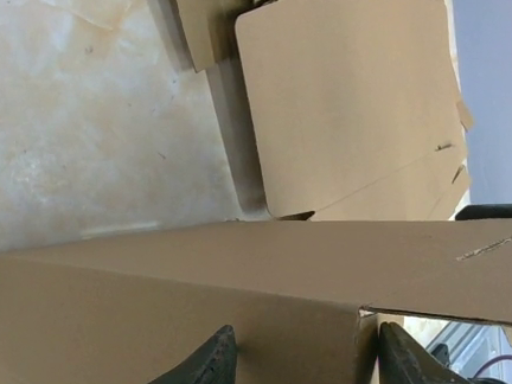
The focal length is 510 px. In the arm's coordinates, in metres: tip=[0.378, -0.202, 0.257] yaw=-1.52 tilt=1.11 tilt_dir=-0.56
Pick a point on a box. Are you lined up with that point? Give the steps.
Box: at (104, 306)
Spot straight below the gripper: (310, 334)
Offset right in the picture ≈ -0.012 m
Offset up in the picture ≈ 0.001 m
Picture right, in the arm's axes = (cos(yaw), sin(yaw)) = (cos(-1.52), sin(-1.52)) = (0.051, -0.999)
Picture up, in the arm's axes = (-sin(yaw), cos(yaw)) = (0.999, 0.051)
Move = offset right × picture right + offset up × picture up = -0.012 × (0.051, -0.999) + 0.001 × (0.999, 0.051) = (0.000, 0.012) m
New position = tip + move = (0.378, -0.202) + (0.000, 0.012) = (0.378, -0.190) m
Length of the move = √(0.000² + 0.012²) = 0.012 m
Lined up (within 0.02 m)? 0.012 < 0.02, so yes
